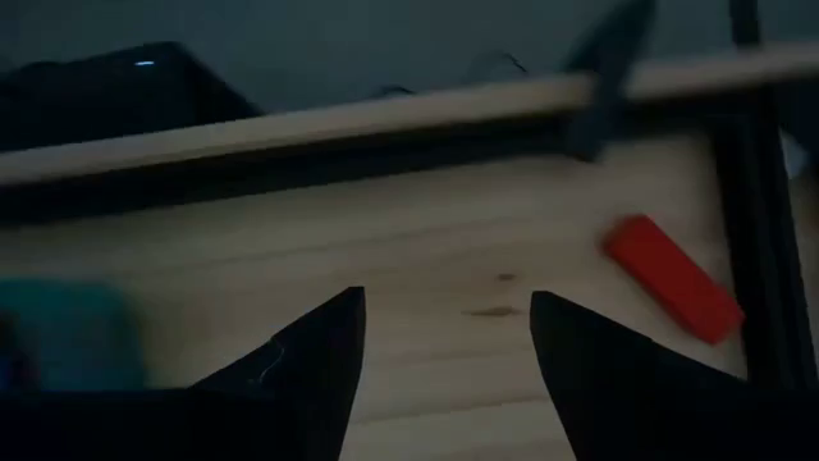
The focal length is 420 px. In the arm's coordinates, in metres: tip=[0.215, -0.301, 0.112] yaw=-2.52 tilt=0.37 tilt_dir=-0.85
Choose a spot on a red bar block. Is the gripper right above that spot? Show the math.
Red bar block: pixel (700, 305)
Where the gripper would land: (441, 269)
Error right in the image ≈ 0.135 m
Error up in the image ≈ -0.016 m
Image right, in the arm's axes = (cos(yaw), sin(yaw)) = (cos(-2.52), sin(-2.52)) = (-0.813, -0.582)
Image up, in the arm's axes = (-sin(yaw), cos(yaw)) = (0.582, -0.813)
Move = error right × image right + error up × image up = 0.135 × (-0.813, -0.582) + (-0.016) × (0.582, -0.813) = (-0.119, -0.066) m
New position = tip + move = (0.215, -0.301) + (-0.119, -0.066) = (0.096, -0.367) m
Distance to move = √((-0.119)² + (-0.066)²) = 0.136 m
Lined up (within 0.02 m)? 0.136 ≥ 0.02, so no
